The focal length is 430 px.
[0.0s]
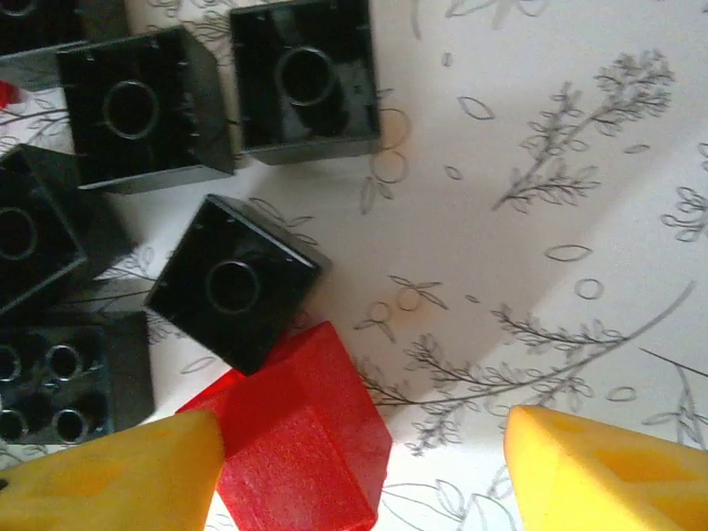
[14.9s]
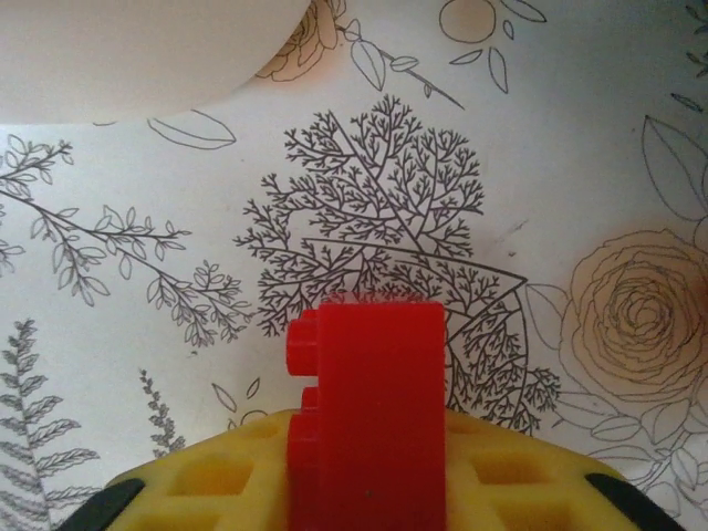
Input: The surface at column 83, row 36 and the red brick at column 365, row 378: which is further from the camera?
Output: The surface at column 83, row 36, by depth.
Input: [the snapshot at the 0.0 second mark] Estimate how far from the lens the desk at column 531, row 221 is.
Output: Depth: 5 inches.
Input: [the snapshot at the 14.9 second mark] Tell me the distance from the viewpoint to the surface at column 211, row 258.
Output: Its depth is about 4 inches.
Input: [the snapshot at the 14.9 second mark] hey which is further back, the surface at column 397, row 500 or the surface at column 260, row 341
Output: The surface at column 260, row 341.
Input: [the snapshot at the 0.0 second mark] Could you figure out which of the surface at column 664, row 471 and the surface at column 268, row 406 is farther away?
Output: The surface at column 268, row 406 is further.
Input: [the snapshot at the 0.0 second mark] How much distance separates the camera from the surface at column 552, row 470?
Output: It's roughly 3 inches from the lens.
